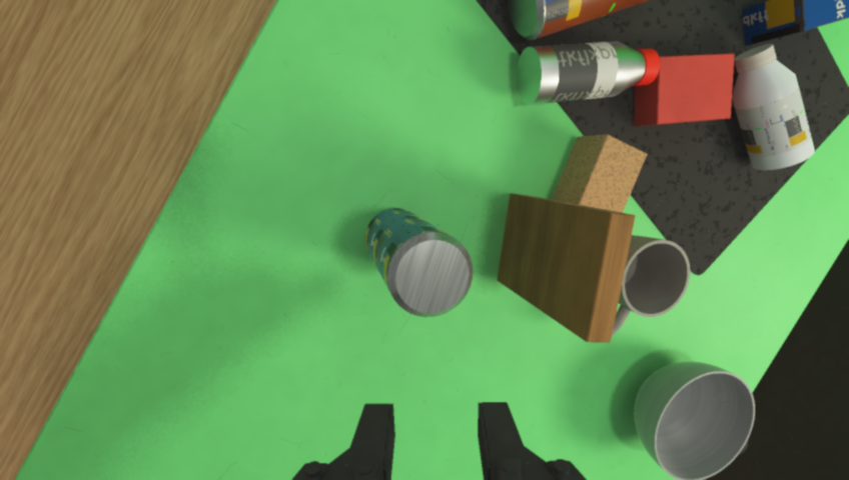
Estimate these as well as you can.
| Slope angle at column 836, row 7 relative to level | 0 deg |
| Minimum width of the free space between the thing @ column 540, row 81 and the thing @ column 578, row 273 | 77mm |
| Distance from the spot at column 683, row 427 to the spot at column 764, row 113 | 341mm |
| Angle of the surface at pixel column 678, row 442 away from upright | 34 deg |
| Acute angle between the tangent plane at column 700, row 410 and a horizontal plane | 51 deg |
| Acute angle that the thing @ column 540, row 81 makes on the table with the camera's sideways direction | 6 deg |
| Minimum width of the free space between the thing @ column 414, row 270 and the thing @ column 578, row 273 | 77mm |
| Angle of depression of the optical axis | 73 deg |
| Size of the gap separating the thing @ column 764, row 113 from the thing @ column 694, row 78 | 13mm |
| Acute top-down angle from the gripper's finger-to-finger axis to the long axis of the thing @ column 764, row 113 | 62 deg |
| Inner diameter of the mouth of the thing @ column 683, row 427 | 116mm |
